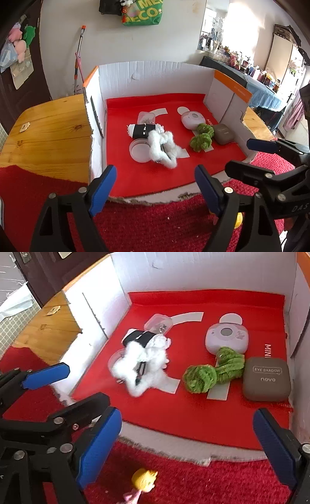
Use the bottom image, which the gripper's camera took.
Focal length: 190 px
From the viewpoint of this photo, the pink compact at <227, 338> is 7 inches away.
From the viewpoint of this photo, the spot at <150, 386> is 8 inches away.
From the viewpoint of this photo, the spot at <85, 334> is 10 inches away.
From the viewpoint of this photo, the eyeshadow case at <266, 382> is 6 inches away.
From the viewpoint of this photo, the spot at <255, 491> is 5 inches away.
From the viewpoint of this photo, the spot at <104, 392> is 9 inches away.
